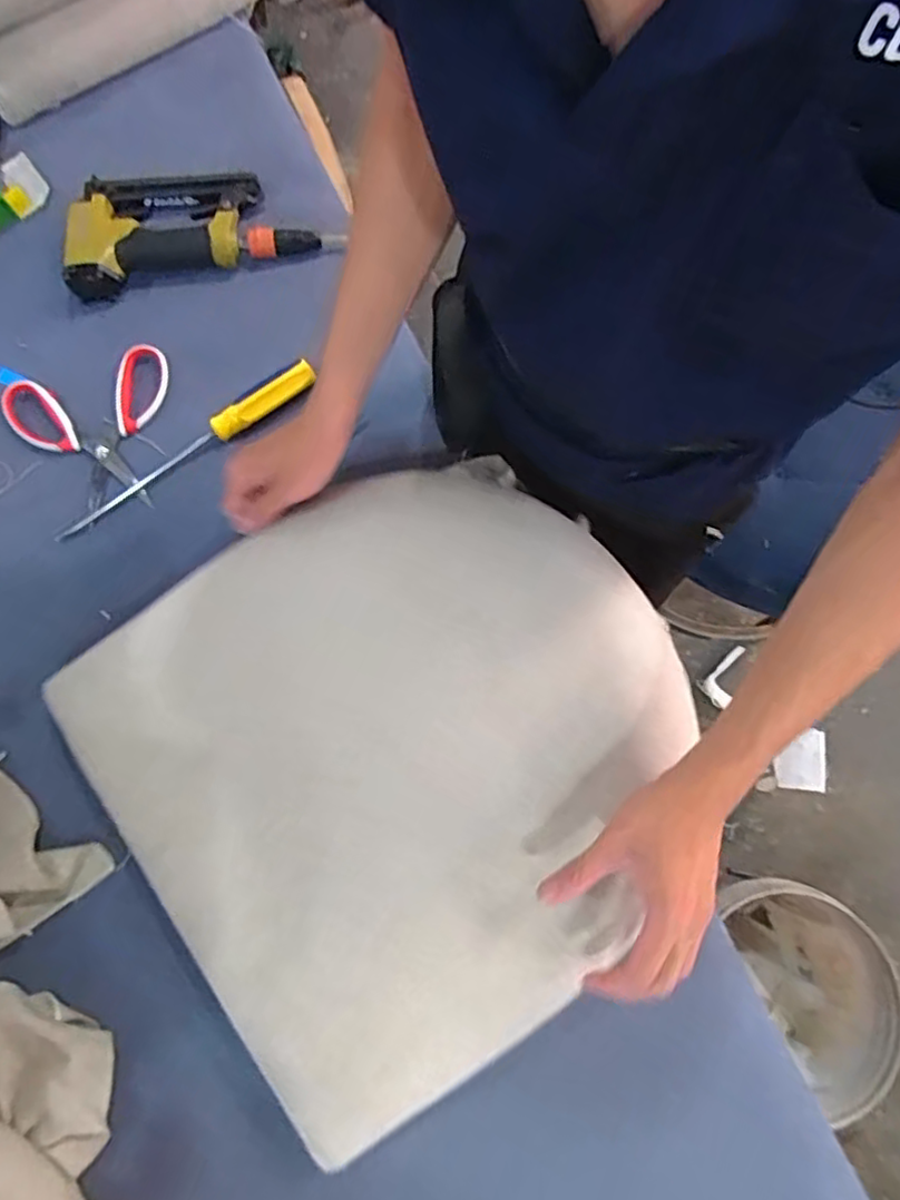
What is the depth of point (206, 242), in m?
0.69
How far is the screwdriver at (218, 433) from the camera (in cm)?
67.3
